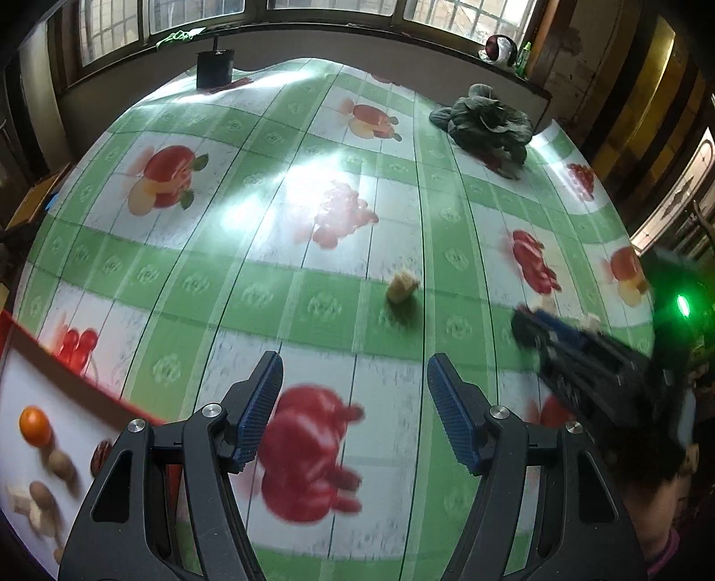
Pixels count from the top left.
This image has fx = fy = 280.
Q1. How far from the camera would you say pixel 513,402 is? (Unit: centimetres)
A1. approximately 17.3 cm

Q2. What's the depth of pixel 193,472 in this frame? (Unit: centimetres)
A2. approximately 4.8 cm

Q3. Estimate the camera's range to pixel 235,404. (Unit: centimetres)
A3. approximately 7.9 cm

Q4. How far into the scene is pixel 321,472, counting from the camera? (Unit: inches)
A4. approximately 5.3 in

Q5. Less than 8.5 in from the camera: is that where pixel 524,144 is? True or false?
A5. false

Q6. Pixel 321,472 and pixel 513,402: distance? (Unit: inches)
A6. approximately 5.8 in

